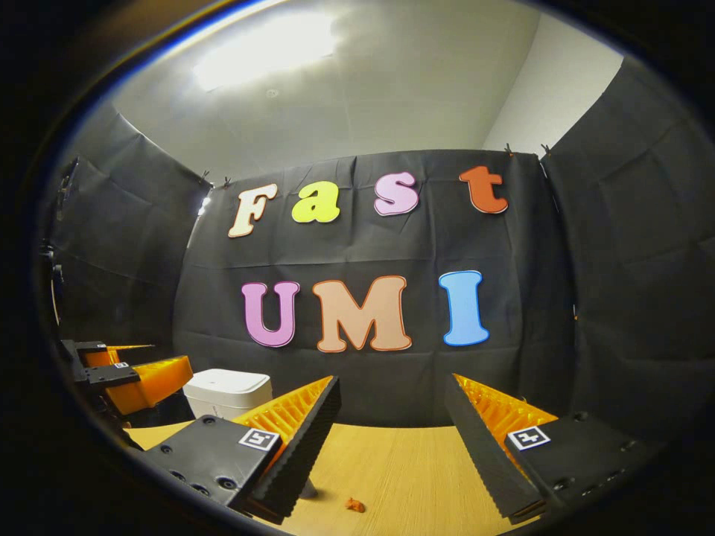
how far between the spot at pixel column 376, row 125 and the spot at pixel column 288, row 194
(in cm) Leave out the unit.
177.0
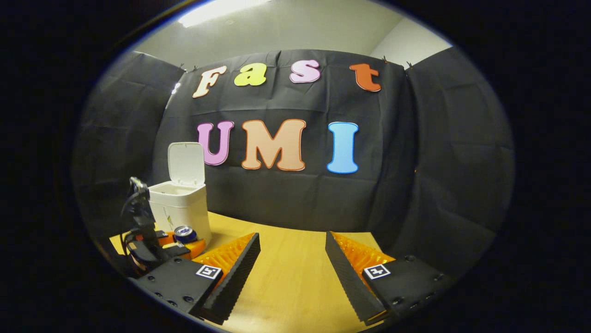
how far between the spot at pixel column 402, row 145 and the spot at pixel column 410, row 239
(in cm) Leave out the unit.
59.1
